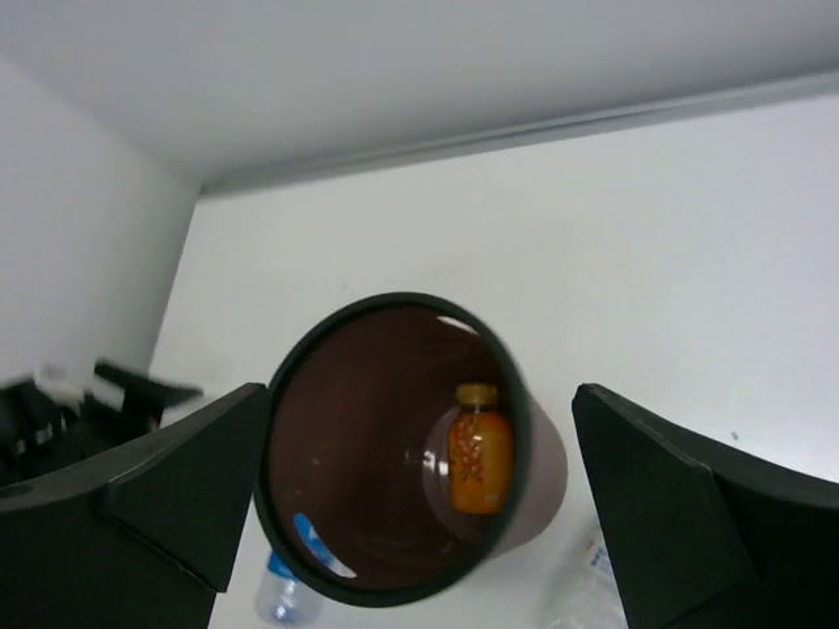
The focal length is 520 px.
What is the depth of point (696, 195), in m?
0.540
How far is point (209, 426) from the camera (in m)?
0.110
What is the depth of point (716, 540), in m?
0.078
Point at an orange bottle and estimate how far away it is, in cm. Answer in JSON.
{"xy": [479, 433], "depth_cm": 45.9}
